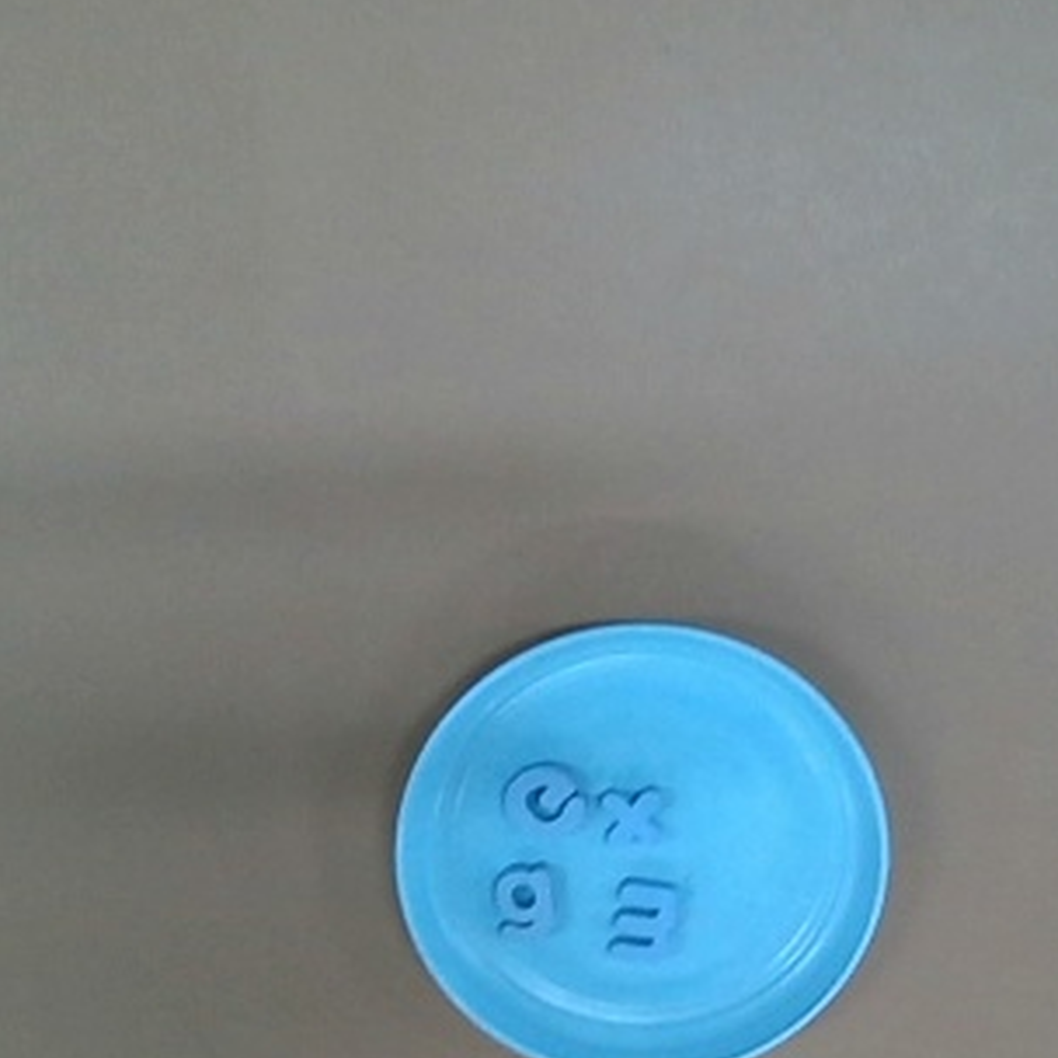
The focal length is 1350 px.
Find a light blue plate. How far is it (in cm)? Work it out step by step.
Pixel: (642, 819)
Edge pixels: (398, 852), (889, 852)
Size in the image = 889 - 398 = 491 px
Physical size ≈ 19.7 cm
Distance = focal length · physical size / size in the image = 1350 · 19.7 / 491 = 54.2 cm
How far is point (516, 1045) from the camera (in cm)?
56.3
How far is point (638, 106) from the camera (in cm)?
48.9
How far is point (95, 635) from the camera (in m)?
0.532
